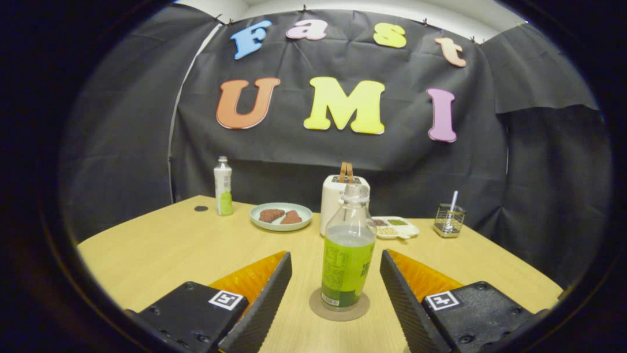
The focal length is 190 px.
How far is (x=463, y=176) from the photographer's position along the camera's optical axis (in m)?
0.645

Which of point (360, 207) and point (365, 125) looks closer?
point (360, 207)

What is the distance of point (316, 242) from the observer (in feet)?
1.409

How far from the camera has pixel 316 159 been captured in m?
0.720

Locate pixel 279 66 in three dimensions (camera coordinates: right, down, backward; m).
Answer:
(-0.190, -0.610, -0.744)

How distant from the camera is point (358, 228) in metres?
0.186

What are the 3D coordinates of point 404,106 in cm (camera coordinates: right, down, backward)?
(38.0, -35.2, -68.0)

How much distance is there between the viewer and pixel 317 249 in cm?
39.6

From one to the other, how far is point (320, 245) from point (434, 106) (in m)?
0.787

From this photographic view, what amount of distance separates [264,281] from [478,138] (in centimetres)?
98.7

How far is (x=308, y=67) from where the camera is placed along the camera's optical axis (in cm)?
73.2

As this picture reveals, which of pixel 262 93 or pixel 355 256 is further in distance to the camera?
pixel 262 93

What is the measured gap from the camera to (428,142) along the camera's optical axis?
655 millimetres

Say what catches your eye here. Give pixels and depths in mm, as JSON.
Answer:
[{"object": "green label", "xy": [346, 270], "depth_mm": 182}, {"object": "toaster", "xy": [334, 197], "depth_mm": 428}]

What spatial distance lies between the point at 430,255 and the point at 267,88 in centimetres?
92.8

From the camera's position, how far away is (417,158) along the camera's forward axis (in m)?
0.670

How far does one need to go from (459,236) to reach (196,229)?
0.776 meters

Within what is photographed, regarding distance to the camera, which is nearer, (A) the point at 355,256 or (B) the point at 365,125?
(A) the point at 355,256
